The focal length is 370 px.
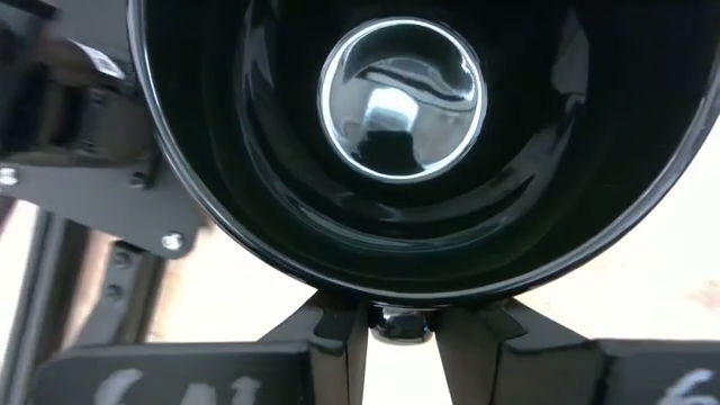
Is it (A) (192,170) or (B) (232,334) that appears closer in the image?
(A) (192,170)

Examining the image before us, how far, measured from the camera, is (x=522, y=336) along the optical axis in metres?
0.059

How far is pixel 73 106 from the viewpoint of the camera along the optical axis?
13.4 cm

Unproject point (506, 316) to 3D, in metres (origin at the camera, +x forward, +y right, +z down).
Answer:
(0.067, 0.026, 0.020)

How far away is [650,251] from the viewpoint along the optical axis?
0.183 meters

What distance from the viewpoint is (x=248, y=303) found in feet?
0.721

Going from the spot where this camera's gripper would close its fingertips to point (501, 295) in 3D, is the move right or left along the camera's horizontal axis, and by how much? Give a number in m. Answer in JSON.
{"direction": "right", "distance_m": 0.017}

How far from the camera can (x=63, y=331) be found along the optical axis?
0.225m

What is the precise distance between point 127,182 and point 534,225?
0.199 m

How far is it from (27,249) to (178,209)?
0.117 m

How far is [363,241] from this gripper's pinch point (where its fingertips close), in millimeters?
13

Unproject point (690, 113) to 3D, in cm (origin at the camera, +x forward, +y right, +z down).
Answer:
(7.1, 6.5, -1.8)

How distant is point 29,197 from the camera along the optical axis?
0.645ft

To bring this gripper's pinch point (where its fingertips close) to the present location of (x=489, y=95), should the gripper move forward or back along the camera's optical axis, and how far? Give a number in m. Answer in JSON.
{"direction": "forward", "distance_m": 0.025}

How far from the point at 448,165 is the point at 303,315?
0.298 feet

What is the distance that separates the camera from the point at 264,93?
12.1 cm

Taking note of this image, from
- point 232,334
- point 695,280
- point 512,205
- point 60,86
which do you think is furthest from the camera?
point 232,334

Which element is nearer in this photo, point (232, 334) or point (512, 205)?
point (512, 205)

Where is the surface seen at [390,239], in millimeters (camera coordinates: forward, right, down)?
(112, 8, 10)

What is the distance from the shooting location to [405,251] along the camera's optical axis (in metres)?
0.104

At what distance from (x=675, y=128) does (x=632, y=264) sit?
14.2 centimetres

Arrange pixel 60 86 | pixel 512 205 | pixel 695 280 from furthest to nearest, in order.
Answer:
pixel 695 280
pixel 60 86
pixel 512 205

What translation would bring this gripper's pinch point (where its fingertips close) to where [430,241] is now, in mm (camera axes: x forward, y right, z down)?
(0, 10, -9)

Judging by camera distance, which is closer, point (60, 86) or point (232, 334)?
point (60, 86)

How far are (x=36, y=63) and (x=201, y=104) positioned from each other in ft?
0.180

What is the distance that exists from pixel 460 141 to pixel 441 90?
21 millimetres

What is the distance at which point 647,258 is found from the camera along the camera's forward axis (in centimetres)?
18.4
